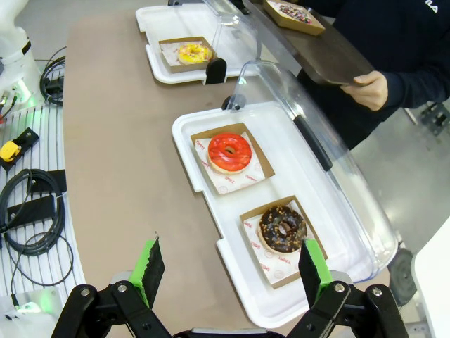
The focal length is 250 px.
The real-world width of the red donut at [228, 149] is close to 8.7 centimetres.
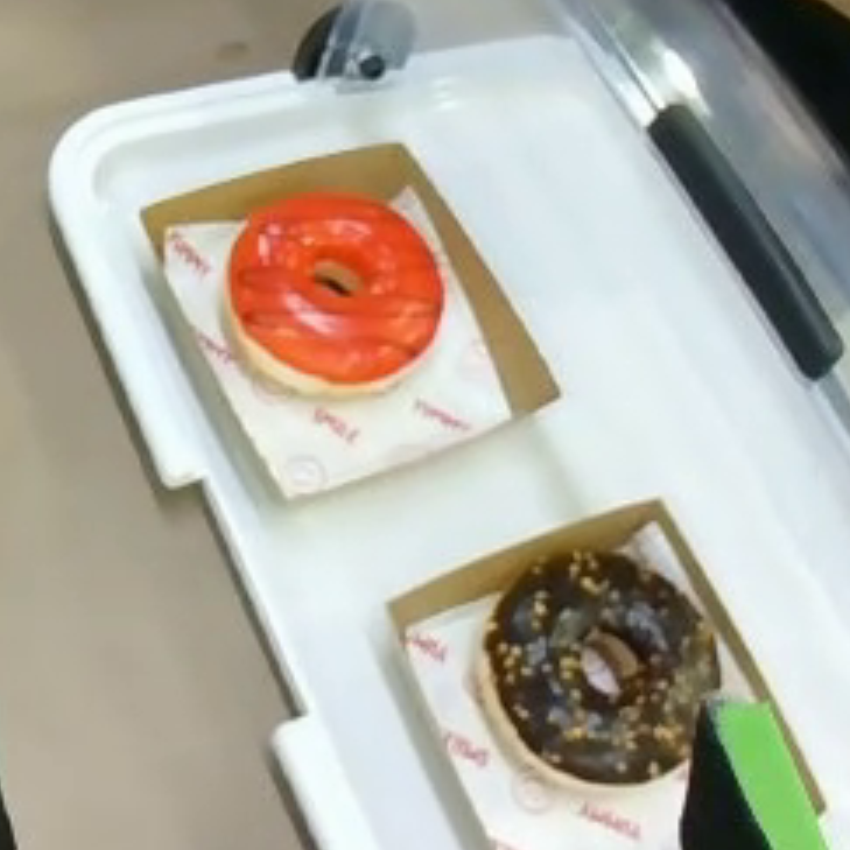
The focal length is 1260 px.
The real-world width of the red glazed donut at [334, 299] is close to 8.7 centimetres.
